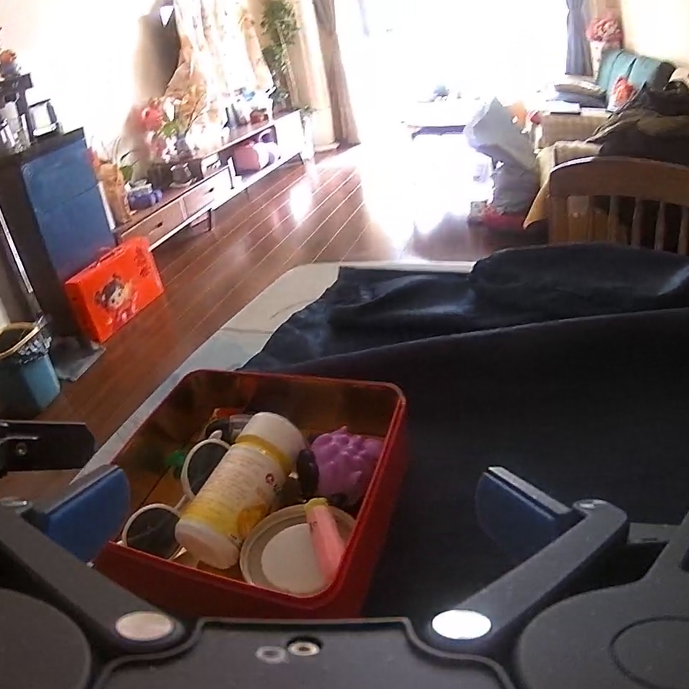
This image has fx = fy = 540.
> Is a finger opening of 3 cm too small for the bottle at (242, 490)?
Yes.
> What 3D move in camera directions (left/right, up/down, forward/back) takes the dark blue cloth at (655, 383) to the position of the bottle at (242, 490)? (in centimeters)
33.6 to the left, 5.9 down and 6.0 back
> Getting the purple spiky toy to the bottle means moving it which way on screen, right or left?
left
